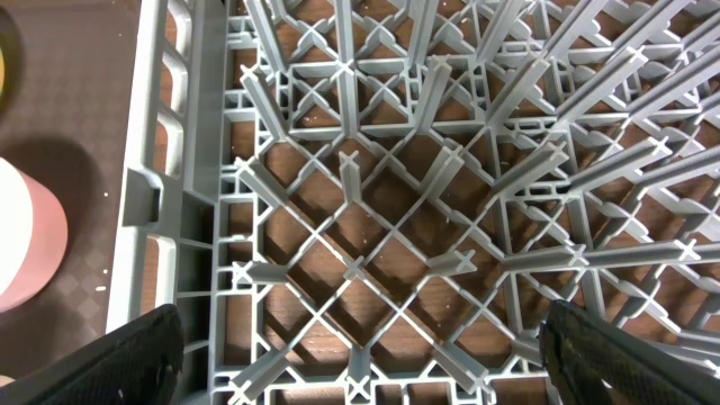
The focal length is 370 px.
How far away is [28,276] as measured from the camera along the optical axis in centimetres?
23.3

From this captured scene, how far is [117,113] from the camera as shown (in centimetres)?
29.3

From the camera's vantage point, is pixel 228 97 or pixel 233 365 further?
pixel 228 97

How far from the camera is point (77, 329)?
0.840ft

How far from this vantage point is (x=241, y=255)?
0.856ft

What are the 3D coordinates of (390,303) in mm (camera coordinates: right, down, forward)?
(23, 70, 248)

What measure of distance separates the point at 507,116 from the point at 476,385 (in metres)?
0.197

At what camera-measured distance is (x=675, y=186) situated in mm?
269

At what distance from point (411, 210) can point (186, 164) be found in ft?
0.488

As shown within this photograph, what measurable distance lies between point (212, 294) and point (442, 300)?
6.25 inches

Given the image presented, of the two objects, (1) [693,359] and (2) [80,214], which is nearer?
(1) [693,359]

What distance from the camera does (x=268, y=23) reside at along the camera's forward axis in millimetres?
229

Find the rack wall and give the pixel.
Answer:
(158, 134)

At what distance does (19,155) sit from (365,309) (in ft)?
0.975

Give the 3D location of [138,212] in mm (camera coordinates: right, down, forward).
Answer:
(-109, 6, 182)

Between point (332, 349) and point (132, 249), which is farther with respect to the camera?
point (332, 349)

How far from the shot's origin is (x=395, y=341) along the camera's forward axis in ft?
0.826

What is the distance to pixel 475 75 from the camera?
0.280 m
